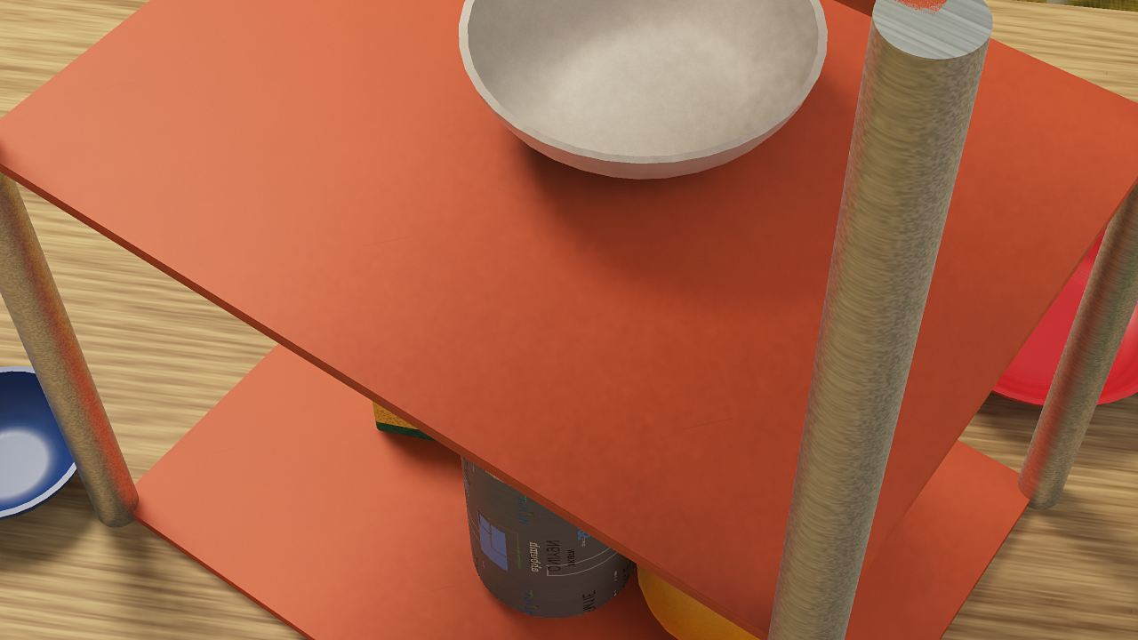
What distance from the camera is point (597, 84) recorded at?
609 mm

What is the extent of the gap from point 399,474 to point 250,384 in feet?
0.295

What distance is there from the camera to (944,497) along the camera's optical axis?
2.568 ft

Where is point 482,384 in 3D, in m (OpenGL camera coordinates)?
(-0.027, -0.020, -0.536)

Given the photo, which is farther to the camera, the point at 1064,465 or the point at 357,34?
the point at 1064,465

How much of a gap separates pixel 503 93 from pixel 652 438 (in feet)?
0.458

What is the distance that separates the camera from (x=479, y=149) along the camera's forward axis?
596mm

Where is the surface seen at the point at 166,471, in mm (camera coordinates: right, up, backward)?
(-184, -69, -796)

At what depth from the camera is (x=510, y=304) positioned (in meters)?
0.555

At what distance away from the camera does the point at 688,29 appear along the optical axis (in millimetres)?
624

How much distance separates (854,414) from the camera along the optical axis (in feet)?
1.211

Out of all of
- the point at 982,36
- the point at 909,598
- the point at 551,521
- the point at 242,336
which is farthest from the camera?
the point at 242,336

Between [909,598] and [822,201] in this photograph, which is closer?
[822,201]

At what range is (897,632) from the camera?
0.742 meters

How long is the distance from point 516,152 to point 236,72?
108mm

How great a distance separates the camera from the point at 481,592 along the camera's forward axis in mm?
756

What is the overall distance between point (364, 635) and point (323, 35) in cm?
26.3
